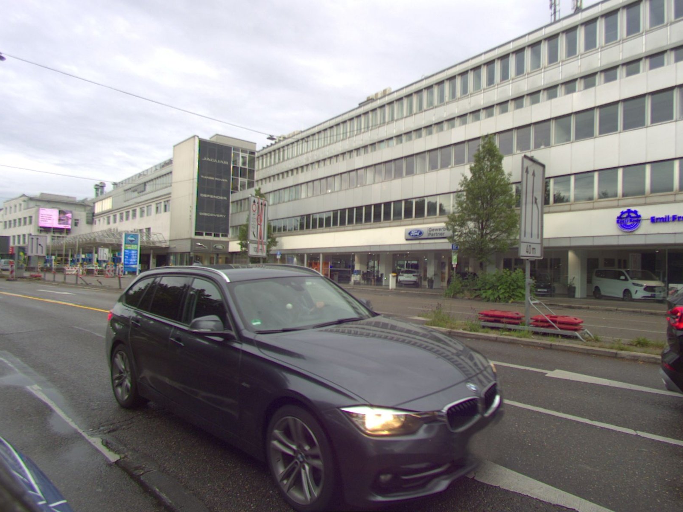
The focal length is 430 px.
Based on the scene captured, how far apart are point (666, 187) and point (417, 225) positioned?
16.1m

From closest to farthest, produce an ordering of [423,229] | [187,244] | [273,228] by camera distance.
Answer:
[273,228] < [423,229] < [187,244]

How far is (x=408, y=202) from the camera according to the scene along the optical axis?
37.4 m

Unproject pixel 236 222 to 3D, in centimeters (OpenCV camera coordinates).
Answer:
(-1472, -453, 6073)

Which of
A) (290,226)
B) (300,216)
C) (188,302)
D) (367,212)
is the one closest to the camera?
(188,302)

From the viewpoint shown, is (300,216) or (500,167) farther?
(300,216)

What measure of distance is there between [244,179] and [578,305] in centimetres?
5331

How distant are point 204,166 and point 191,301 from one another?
60.4 m

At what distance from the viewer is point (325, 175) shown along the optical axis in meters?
43.5

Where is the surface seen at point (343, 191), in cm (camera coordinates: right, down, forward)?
(27, -609, 4119)

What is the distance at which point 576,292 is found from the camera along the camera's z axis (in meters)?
26.8

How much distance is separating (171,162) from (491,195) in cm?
5645

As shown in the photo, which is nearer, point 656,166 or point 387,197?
point 656,166

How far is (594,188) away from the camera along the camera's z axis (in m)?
23.0

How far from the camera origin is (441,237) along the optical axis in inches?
1221

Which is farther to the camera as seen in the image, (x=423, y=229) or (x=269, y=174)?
(x=269, y=174)

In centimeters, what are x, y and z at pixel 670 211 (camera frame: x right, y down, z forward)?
(1601, -208, 1997)

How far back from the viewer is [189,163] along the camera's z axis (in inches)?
2386

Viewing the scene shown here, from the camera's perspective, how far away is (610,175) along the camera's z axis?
2539 centimetres

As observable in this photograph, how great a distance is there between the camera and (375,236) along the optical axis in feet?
122

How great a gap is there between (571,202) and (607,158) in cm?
286

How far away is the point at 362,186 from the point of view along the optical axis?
4482 centimetres

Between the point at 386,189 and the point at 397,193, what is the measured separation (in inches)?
56.1
